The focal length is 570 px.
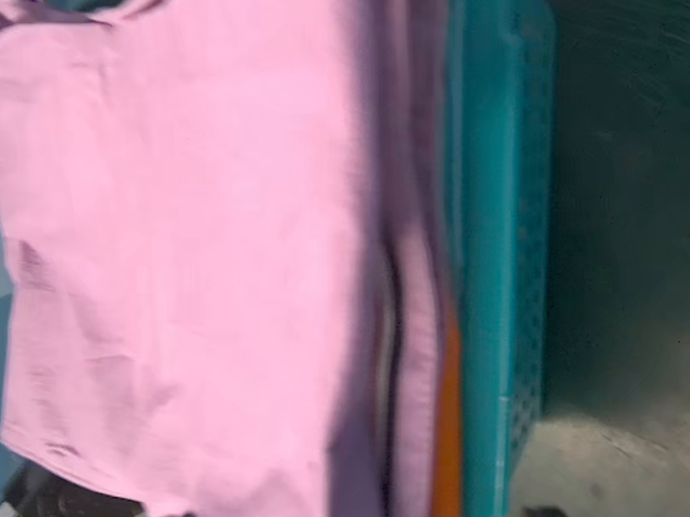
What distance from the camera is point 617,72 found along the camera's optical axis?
8.96 inches

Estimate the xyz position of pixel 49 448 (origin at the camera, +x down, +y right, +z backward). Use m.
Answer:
(0.104, -0.175, -0.338)

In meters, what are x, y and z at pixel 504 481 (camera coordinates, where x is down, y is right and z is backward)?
(0.063, 0.048, -0.176)

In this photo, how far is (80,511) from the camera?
0.47 metres

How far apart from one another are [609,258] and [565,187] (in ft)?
0.11

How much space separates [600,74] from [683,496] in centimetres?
16.3

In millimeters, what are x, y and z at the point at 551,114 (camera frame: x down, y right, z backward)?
(-59, 90, -250)

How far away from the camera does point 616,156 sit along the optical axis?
9.20 inches

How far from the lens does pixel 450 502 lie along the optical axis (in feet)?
0.55

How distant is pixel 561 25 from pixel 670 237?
9.3 centimetres

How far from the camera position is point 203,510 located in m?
0.21

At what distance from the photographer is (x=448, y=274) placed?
151 mm

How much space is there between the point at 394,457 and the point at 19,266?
28.5 centimetres

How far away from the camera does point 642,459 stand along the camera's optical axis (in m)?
0.24

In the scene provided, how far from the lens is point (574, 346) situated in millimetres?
259

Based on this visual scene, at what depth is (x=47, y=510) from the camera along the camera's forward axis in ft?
1.50
